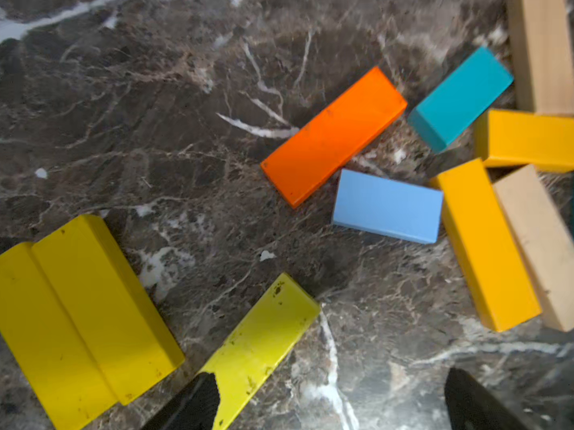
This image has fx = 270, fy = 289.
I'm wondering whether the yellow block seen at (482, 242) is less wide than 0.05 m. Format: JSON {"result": true}
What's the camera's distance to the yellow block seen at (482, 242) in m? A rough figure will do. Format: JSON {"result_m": 0.15}
